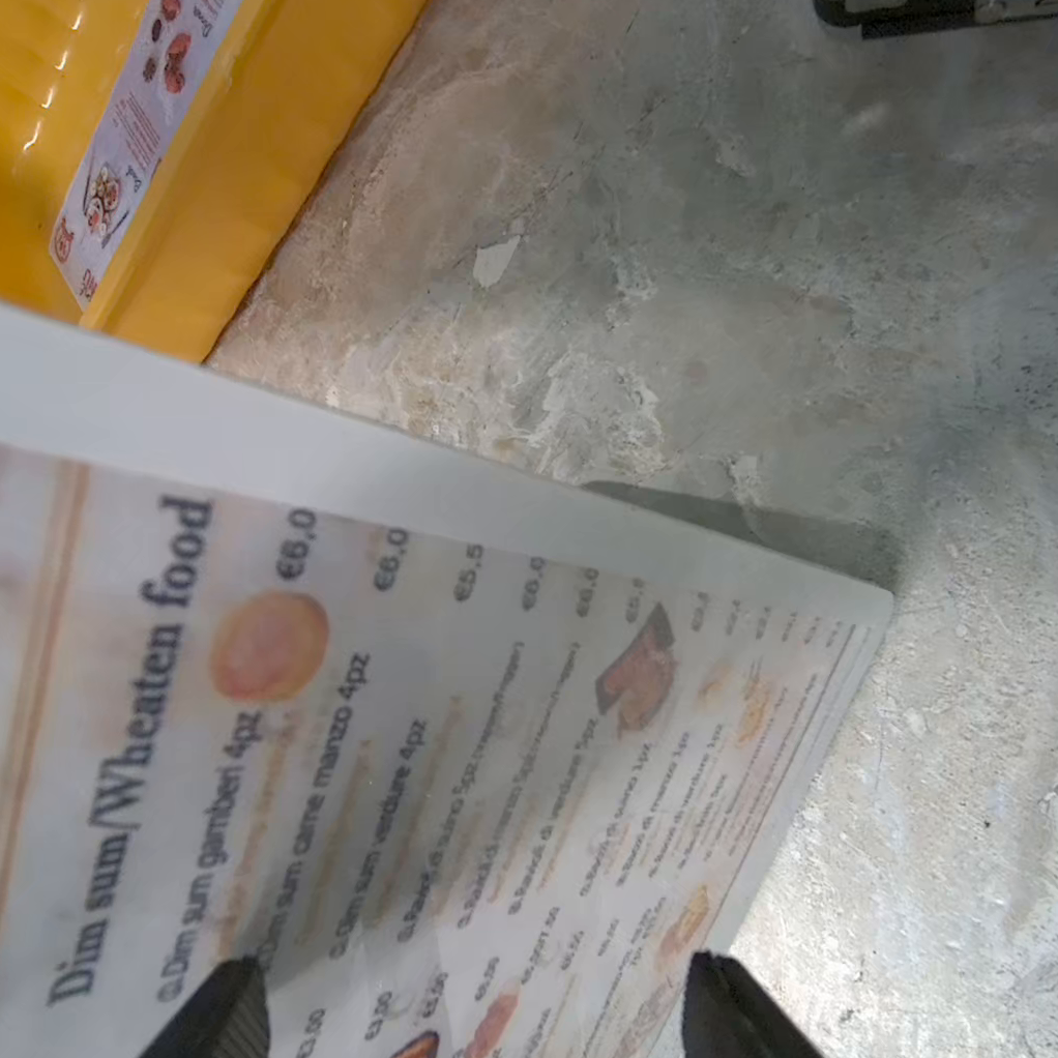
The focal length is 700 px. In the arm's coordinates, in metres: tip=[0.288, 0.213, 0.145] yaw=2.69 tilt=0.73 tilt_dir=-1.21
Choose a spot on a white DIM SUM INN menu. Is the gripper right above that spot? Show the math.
White DIM SUM INN menu: at (113, 674)
Spot straight below the gripper: (642, 851)
Offset right in the picture ≈ -0.025 m
Offset up in the picture ≈ 0.042 m
Picture right, in the arm's axes = (cos(yaw), sin(yaw)) = (cos(2.69), sin(2.69)) = (-0.900, 0.436)
Picture up, in the arm's axes = (-sin(yaw), cos(yaw)) = (-0.436, -0.900)
Move = offset right × picture right + offset up × picture up = -0.025 × (-0.900, 0.436) + 0.042 × (-0.436, -0.900) = (0.004, -0.049) m
Target = tip + move = (0.288, 0.213) + (0.004, -0.049) = (0.292, 0.164) m
Distance to move = √(0.004² + (-0.049)²) = 0.049 m
Lined up (within 0.02 m)? 0.049 ≥ 0.02, so no
